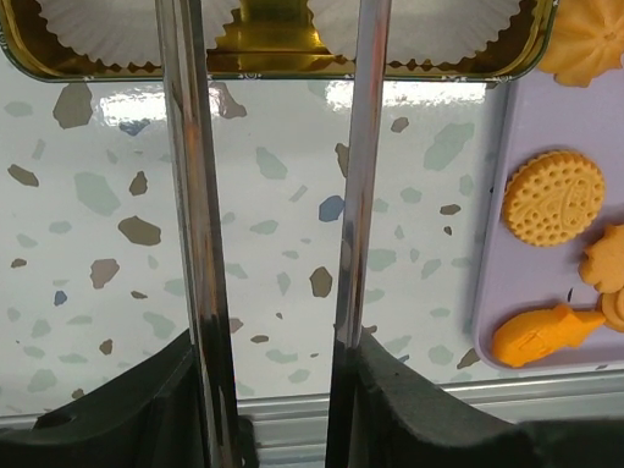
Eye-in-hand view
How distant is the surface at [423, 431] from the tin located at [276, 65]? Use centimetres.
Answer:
13.4
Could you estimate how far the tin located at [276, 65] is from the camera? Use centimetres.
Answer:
16.3
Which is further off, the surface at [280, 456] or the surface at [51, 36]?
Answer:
surface at [280, 456]
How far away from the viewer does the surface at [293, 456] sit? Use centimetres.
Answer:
33.5
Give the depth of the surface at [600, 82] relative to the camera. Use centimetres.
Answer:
20.9
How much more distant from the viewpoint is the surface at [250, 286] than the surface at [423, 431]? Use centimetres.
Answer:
19.8
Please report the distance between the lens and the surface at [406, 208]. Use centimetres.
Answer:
23.9
